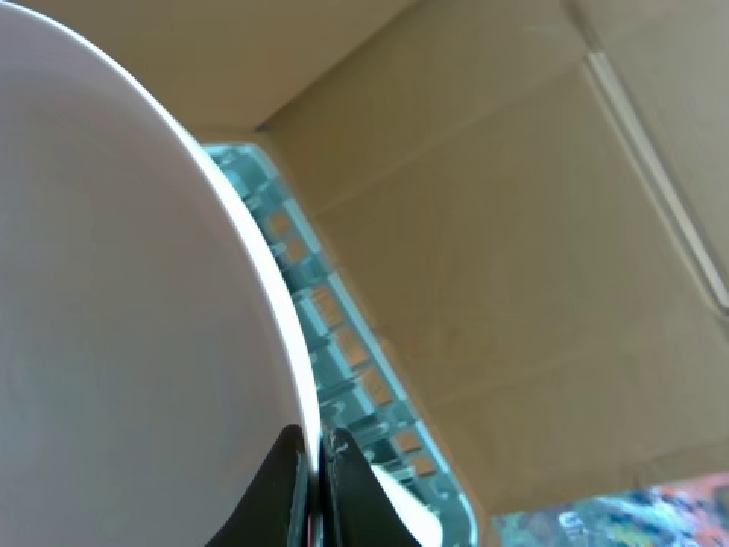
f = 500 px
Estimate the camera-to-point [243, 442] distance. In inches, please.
4.3 in

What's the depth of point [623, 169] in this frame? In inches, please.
27.1 in

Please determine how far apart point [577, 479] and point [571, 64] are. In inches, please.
24.5 in

